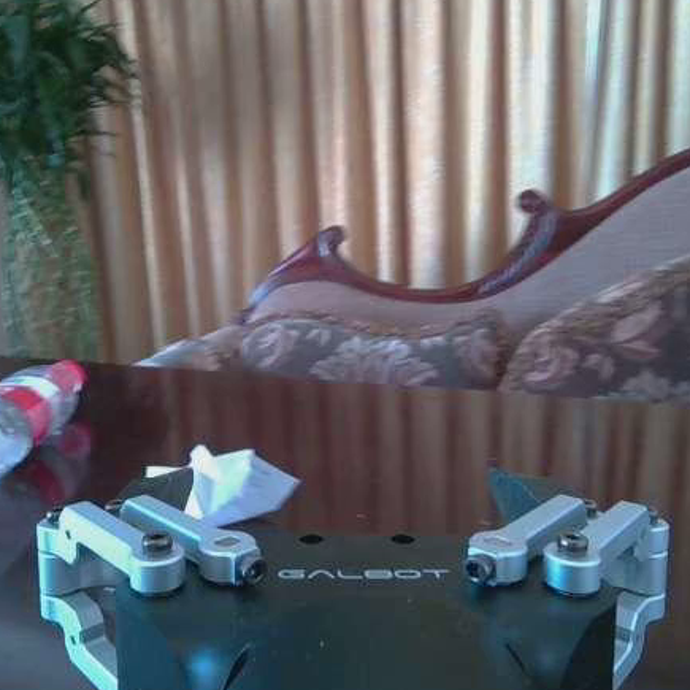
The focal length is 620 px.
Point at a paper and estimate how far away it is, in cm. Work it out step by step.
Position in the image: (235, 487)
Endpoints: (240, 521), (244, 449)
Apparent size = √((244 - 240)² + (521 - 449)²) = 72 px
Physical size ≈ 3.9 cm
Depth = focal length × physical size / apparent size = 620 × 3.9 / 72 = 33.6 cm
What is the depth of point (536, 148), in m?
2.039
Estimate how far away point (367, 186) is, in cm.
233.2
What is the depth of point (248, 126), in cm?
245.2
